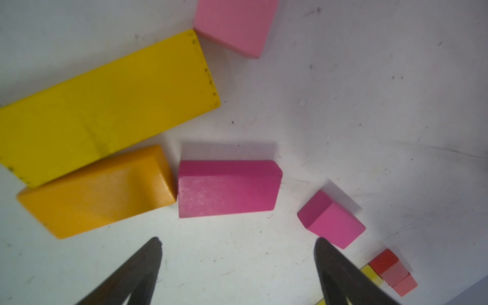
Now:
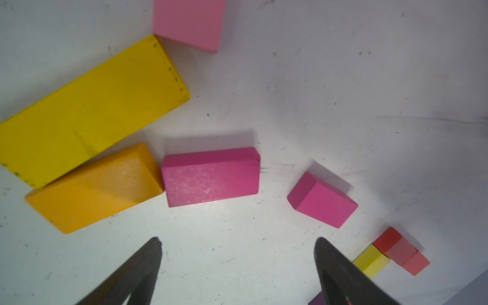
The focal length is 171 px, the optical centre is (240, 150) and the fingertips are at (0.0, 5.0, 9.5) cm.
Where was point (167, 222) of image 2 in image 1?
[171, 230]
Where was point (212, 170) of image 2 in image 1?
[231, 182]
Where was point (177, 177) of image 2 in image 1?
[193, 187]
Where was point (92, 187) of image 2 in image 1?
[97, 190]
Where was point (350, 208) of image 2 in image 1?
[358, 230]
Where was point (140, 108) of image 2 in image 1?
[165, 110]
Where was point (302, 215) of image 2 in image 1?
[308, 232]
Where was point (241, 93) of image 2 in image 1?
[271, 103]
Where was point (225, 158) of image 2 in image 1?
[245, 170]
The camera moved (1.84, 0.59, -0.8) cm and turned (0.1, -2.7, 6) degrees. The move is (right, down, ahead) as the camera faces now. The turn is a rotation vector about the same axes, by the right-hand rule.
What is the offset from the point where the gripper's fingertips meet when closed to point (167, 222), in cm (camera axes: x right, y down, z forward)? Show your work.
Same point in image 1: (171, 230)
Lens distortion: small
Without the rotation = (171, 230) rotated by (-0.1, 2.7, -6) degrees = (189, 235)
Parallax in x = 189 − 167 = 22 px
Pixels from centre = 189 − 240 = -51 px
Depth = (focal length × move right − pixels from centre × move ahead) ÷ parallax = (171 × 1.84 − (-51) × (-0.8)) ÷ 22 = (314.64 − 40.8) ÷ 22 = 273.84 ÷ 22 = 12.4 cm
Right of the camera ≈ -5.3 cm
Down from the camera ≈ 4.9 cm
From the fingertips = (right, down, depth) − fingertips = (-5.3, 4.9, 12.4) − (0.0, 5.0, 9.5) = (-5.3, -0.1, 2.9) cm
Between the fingers? no
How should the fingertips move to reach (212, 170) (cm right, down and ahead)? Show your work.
Same point in image 1: (231, 182)
Lens distortion: small
Without the rotation = (231, 182) rotated by (-0.1, 2.7, -6) degrees = (242, 183)
Parallax in x = 242 − 212 = 30 px
Pixels from centre = 242 − 240 = 2 px
Depth = (focal length × move right − pixels from centre × move ahead) ÷ parallax = (171 × 1.84 − 2 × (-0.8)) ÷ 30 = (314.64 − (-1.6)) ÷ 30 = 316.24 ÷ 30 = 10.5 cm
Right of the camera = (x − centre x) × depth ÷ focal length = (212 − 240) × 10.5 ÷ 171 = -1.7 cm
Down from the camera = (y − centre y) × depth ÷ focal length = (170 − 150) × 10.5 ÷ 171 = 1.2 cm
From the fingertips = (right, down, depth) − fingertips = (-1.7, 1.2, 10.5) − (0.0, 5.0, 9.5) = (-1.7, -3.8, 1.0) cm
Between the fingers? no
